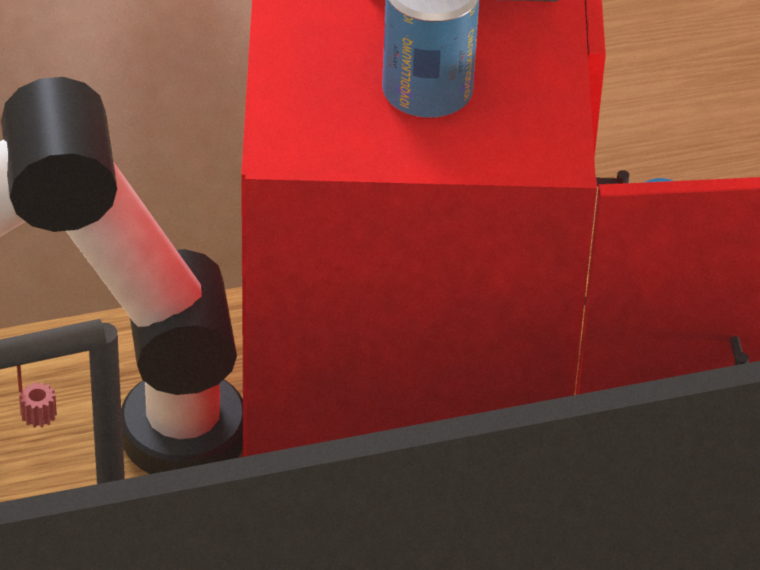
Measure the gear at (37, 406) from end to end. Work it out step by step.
True size ~ 3.5 cm
Edge pixels: (36, 383), (39, 426)
Size in pixels = sqrt((39 - 36)**2 + (426 - 383)**2) = 43 px
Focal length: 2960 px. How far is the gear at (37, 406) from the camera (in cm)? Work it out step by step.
Depth = focal length * true size / size in pixels = 2960 * 3.5 / 43 = 240.9 cm
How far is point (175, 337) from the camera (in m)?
2.636
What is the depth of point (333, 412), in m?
2.527
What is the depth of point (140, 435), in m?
2.756
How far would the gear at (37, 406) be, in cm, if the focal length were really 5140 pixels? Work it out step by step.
Depth = focal length * true size / size in pixels = 5140 * 3.5 / 43 = 418.4 cm
